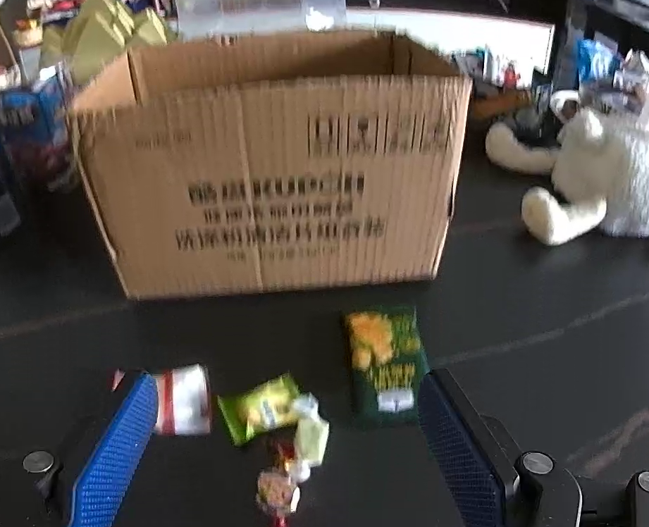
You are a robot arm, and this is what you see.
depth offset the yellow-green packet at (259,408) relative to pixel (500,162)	-20.7 cm
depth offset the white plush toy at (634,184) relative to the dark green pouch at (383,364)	6.3 cm
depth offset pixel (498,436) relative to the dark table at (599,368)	-17.6 cm
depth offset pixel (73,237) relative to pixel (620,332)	7.2 cm
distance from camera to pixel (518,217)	38.1 cm
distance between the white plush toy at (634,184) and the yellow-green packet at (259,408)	36.7 cm
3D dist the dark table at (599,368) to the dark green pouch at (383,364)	16.4 cm
